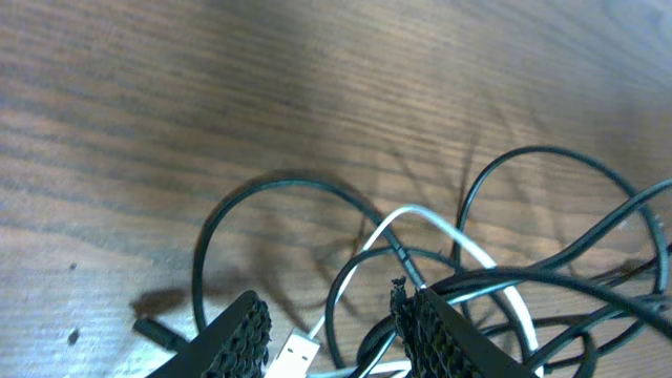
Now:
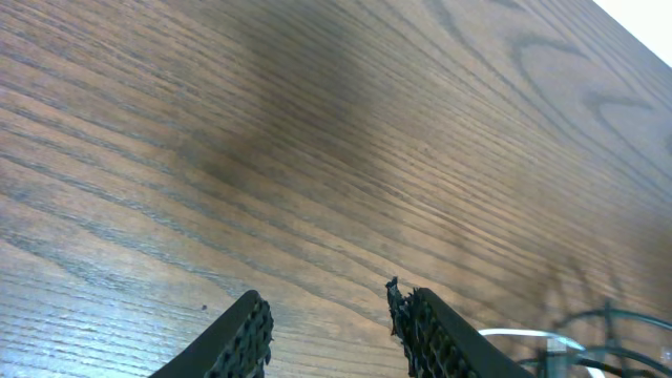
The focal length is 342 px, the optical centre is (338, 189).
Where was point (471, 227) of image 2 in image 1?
[388, 125]
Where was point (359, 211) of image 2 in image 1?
[246, 129]
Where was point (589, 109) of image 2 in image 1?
out of view
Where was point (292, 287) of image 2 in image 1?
[180, 225]
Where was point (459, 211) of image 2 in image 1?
[370, 111]
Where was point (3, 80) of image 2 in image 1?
out of view
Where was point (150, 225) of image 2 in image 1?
out of view
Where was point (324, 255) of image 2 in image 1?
[213, 184]
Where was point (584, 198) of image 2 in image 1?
[516, 76]
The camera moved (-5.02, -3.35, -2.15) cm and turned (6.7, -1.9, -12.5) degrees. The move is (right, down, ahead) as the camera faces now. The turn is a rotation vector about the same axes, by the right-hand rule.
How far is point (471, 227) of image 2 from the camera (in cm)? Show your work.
Match in image 1: (388, 125)
Lens distortion: small
Without the rotation = (388, 125) rotated by (-6.7, 1.9, 12.5) degrees = (407, 179)
Parallax in x = 407 - 471 = -64 px
Pixels from centre = 407 - 338 = 69 px
Depth = (focal length * move right - pixels from centre * move ahead) / parallax = (342 * (-5.02) - 69 * (-2.15)) / (-64) = (-1716.84 - (-148.35)) / (-64) = -1568.49 / (-64) = 24.5 cm
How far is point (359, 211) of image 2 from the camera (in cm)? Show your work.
Match in image 1: (246, 129)
Lens distortion: small
Without the rotation = (246, 129) rotated by (-6.7, 1.9, 12.5) degrees = (270, 153)
Parallax in x = 270 - 359 = -89 px
Pixels from centre = 270 - 338 = -68 px
Depth = (focal length * move right - pixels from centre * move ahead) / parallax = (342 * (-5.02) - (-68) * (-2.15)) / (-89) = (-1716.84 - 146.2) / (-89) = -1863.04 / (-89) = 20.9 cm
